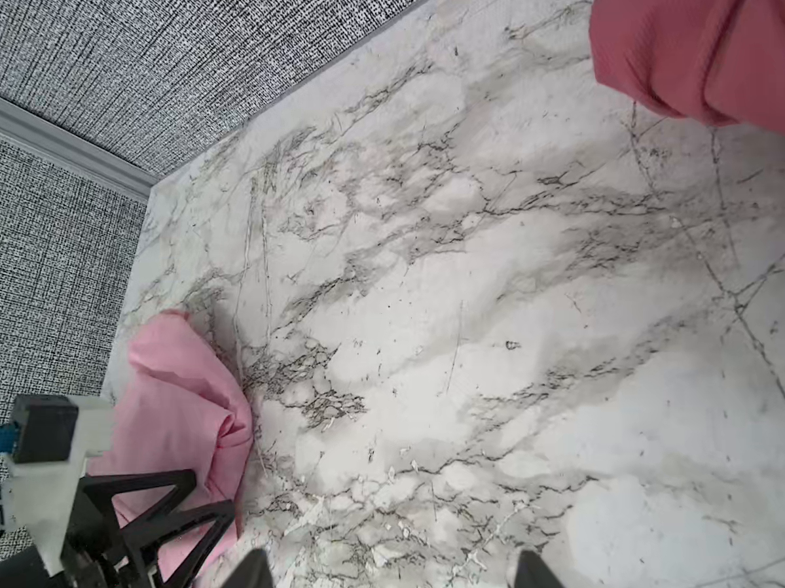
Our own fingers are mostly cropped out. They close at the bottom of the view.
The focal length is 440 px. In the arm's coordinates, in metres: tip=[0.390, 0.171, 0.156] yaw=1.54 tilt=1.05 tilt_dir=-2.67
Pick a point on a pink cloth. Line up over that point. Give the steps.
Pink cloth: at (183, 411)
Where the gripper would land: (594, 546)
Gap right in the image ≈ -0.312 m
Gap up in the image ≈ 0.095 m
Image right, in the arm's axes = (cos(yaw), sin(yaw)) = (cos(1.54), sin(1.54)) = (0.031, 1.000)
Image up, in the arm's axes = (-sin(yaw), cos(yaw)) = (-1.000, 0.031)
Move = gap right · image right + gap up · image up = -0.312 · (0.031, 1.000) + 0.095 · (-1.000, 0.031) = (-0.105, -0.309) m
Target = tip + move = (0.390, 0.171) + (-0.105, -0.309) = (0.285, -0.138) m
Distance to move = √((-0.105)² + (-0.309)²) = 0.326 m
Lined up already (within 0.02 m)? 0.326 ≥ 0.02, so no
